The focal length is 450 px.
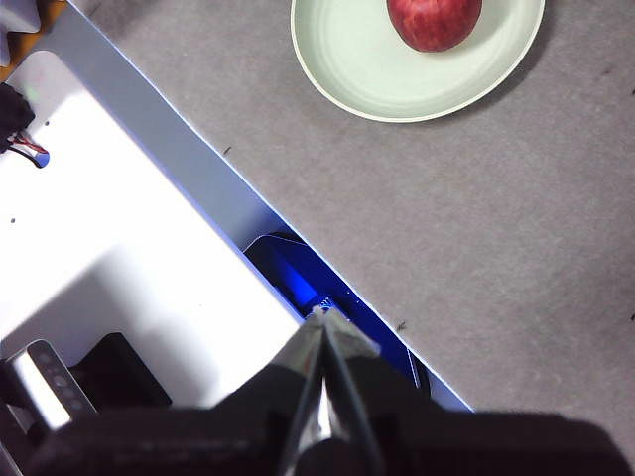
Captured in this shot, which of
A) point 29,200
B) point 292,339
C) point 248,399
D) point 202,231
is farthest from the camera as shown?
point 29,200

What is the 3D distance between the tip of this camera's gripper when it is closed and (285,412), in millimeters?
58

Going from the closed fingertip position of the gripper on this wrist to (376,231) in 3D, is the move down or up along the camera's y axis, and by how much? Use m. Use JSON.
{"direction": "up", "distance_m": 0.030}

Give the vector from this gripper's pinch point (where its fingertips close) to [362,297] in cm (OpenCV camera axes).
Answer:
(3.1, 2.4, 23.1)

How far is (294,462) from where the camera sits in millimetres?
83

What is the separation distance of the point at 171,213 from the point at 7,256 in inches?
7.27

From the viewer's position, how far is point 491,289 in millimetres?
343

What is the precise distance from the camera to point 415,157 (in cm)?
36.9

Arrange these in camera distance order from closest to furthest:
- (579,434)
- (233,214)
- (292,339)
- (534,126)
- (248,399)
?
(579,434), (248,399), (292,339), (534,126), (233,214)

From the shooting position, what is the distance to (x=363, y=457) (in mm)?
80

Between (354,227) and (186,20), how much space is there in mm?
264

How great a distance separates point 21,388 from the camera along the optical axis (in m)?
0.306

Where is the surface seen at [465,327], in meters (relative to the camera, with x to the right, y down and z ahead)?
(0.108, 0.070, 0.344)

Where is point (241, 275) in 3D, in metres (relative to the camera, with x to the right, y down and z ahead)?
(-0.073, 0.034, 0.389)

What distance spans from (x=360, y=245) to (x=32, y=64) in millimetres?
402

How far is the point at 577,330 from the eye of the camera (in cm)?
32.6

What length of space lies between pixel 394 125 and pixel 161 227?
0.748 ft

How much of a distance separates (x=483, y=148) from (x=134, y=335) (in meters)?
0.342

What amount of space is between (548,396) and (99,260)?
39.7cm

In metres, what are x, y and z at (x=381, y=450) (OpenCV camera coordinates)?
(0.009, 0.033, 0.068)

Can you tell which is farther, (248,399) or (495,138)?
(495,138)

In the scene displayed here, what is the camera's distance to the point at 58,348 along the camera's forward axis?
0.423 m

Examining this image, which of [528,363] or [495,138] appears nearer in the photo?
[528,363]

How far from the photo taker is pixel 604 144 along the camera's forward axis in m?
0.336

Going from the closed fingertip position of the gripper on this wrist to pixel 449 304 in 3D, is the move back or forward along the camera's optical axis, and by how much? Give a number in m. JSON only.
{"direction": "forward", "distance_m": 0.215}

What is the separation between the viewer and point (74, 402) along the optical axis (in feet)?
1.010

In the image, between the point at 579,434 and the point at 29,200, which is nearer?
the point at 579,434
